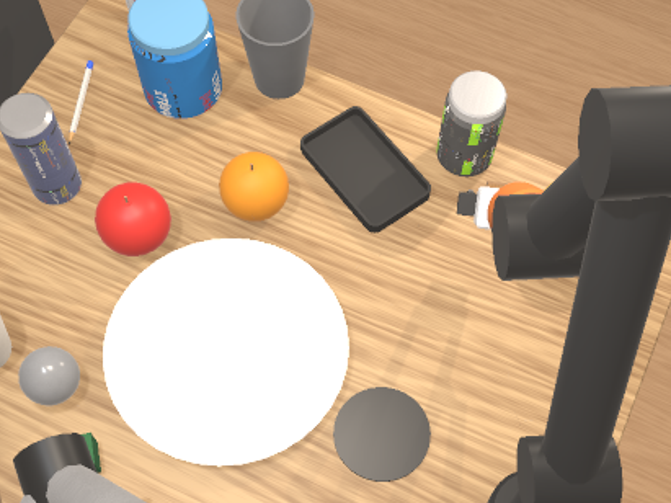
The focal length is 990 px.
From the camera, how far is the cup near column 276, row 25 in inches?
The camera is 44.3 inches from the cup near column 276, row 25.

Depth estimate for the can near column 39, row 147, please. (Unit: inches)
Looks like 38.6 inches.

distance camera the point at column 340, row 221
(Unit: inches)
Maybe 42.2 inches.

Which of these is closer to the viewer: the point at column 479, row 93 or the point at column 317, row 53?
Closer: the point at column 479, row 93

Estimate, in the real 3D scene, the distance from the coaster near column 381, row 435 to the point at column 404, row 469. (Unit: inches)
Estimated: 1.6 inches.

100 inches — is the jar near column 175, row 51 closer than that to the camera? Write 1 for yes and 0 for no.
1

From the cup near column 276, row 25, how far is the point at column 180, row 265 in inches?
About 11.7 inches.

